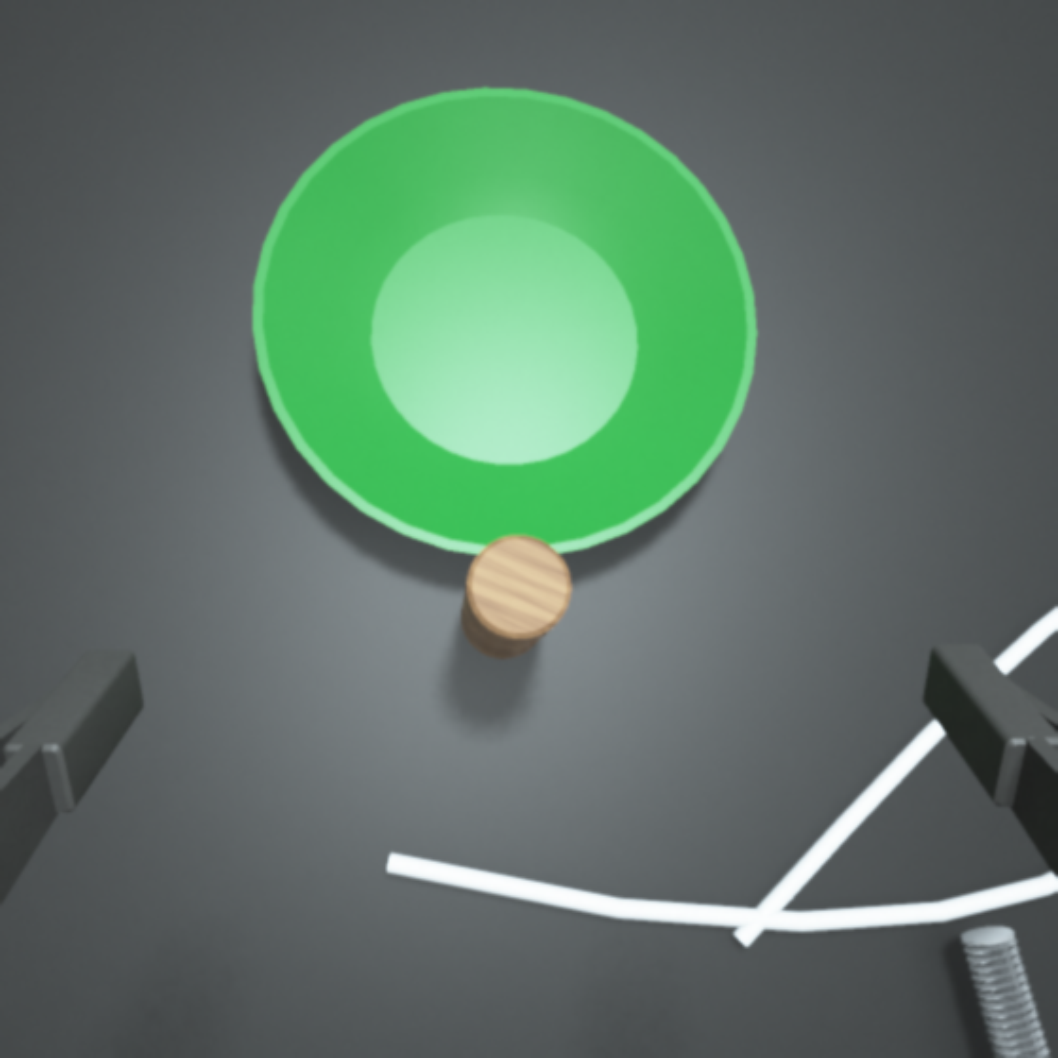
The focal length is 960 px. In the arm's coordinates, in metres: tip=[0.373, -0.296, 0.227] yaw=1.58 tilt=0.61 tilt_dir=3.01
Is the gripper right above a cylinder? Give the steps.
Cylinder: at (514, 596)
Where the gripper would land if it went straight down: (476, 714)
Gap right in the image: about 0.007 m
Gap up in the image: about 0.028 m
Image right, in the arm's axes = (cos(yaw), sin(yaw)) = (cos(1.58), sin(1.58)) = (-0.009, 1.000)
Image up, in the arm's axes = (-sin(yaw), cos(yaw)) = (-1.000, -0.009)
Move = gap right * image right + gap up * image up = 0.007 * (-0.009, 1.000) + 0.028 * (-1.000, -0.009) = (-0.028, 0.007) m
Target = tip + move = (0.373, -0.296) + (-0.028, 0.007) = (0.345, -0.289) m
Distance to move = sqrt((-0.028)^2 + 0.007^2) = 0.029 m
Lined up (within 0.02 m)? 0.029 >= 0.02, so no
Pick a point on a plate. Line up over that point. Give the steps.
Plate: at (503, 322)
Where the gripper would land if it went straight down: (476, 714)
Gap right in the image: about 0.008 m
Gap up in the image: about 0.132 m
Image right, in the arm's axes = (cos(yaw), sin(yaw)) = (cos(1.58), sin(1.58)) = (-0.009, 1.000)
Image up, in the arm's axes = (-sin(yaw), cos(yaw)) = (-1.000, -0.009)
Move = gap right * image right + gap up * image up = 0.008 * (-0.009, 1.000) + 0.132 * (-1.000, -0.009) = (-0.132, 0.007) m
Target = tip + move = (0.373, -0.296) + (-0.132, 0.007) = (0.241, -0.289) m
Distance to move = sqrt((-0.132)^2 + 0.007^2) = 0.132 m
Already lined up (within 0.02 m)? 0.132 >= 0.02, so no
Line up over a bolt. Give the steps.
Bolt: at (1004, 994)
Where the gripper would land if it went straight down: (476, 714)
Gap right in the image: about 0.154 m
Gap up in the image: about -0.081 m
Image right, in the arm's axes = (cos(yaw), sin(yaw)) = (cos(1.58), sin(1.58)) = (-0.009, 1.000)
Image up, in the arm's axes = (-sin(yaw), cos(yaw)) = (-1.000, -0.009)
Move = gap right * image right + gap up * image up = 0.154 * (-0.009, 1.000) + (-0.081) * (-1.000, -0.009) = (0.080, 0.155) m
Target = tip + move = (0.373, -0.296) + (0.080, 0.155) = (0.453, -0.141) m
Distance to move = sqrt(0.080^2 + 0.155^2) = 0.174 m
Already lined up (within 0.02 m)? 0.174 >= 0.02, so no
